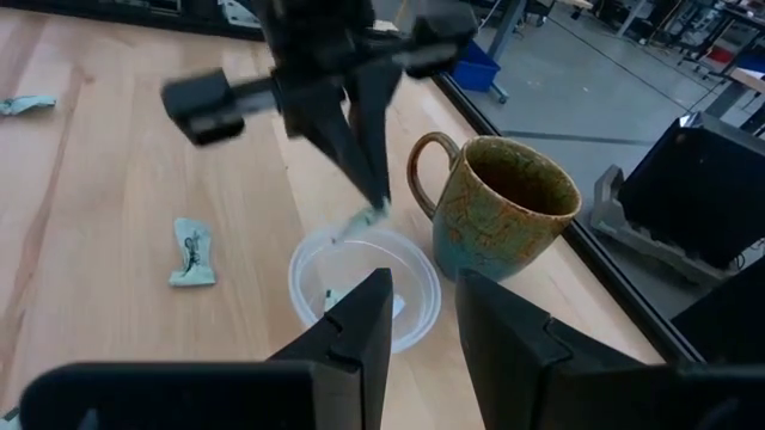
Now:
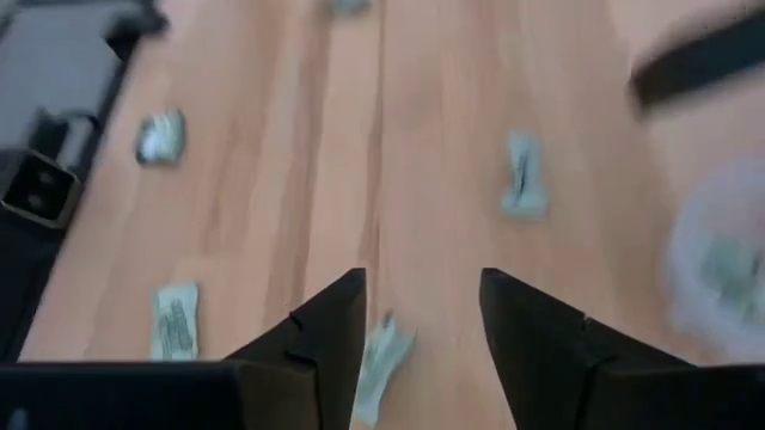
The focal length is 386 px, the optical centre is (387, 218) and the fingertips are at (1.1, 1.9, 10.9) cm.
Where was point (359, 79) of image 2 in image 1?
[25, 176]
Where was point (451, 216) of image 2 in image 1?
[116, 293]
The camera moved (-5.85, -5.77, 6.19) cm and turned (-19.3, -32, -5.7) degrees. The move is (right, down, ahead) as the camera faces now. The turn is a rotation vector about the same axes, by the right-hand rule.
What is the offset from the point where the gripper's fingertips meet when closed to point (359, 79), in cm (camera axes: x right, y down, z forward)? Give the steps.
Same point in image 1: (25, 176)
Lens distortion: too large to triangulate
Depth ≈ 31.2 cm
Right of the camera = (x - centre x) × depth / focal length = (359 - 387) × 31.2 / 386 = -2.3 cm
Down from the camera = (y - centre y) × depth / focal length = (79 - 218) × 31.2 / 386 = -11.2 cm
Offset = (right, down, depth) - fingertips = (-2.3, -11.2, 31.2) - (1.1, 1.9, 10.9) = (-3.4, -13.1, 20.3) cm
Would the fingertips close on that exact spot? no
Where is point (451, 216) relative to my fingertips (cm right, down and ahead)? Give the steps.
Same point in image 1: (116, 293)
Lens distortion: small
With the camera's turn undone = (116, 293) rotated by (19.3, 32, 5.7) degrees = (368, 144)
Parallax in x = 368 - 451 = -83 px
Pixels from centre = 368 - 387 = -19 px
Depth = (focal length × move right - pixels from centre × move ahead) / parallax = (386 × (-5.85) - (-19) × 6.19) / (-83) = (-2258.1 - (-117.61)) / (-83) = -2140.49 / (-83) = 25.8 cm
Right of the camera = (x - centre x) × depth / focal length = (451 - 387) × 25.8 / 386 = 4.3 cm
Down from the camera = (y - centre y) × depth / focal length = (216 - 218) × 25.8 / 386 = -0.1 cm
Offset = (right, down, depth) - fingertips = (4.3, -0.1, 25.8) - (1.1, 1.9, 10.9) = (3.2, -2.0, 14.9) cm
Would the fingertips close on that exact spot? no
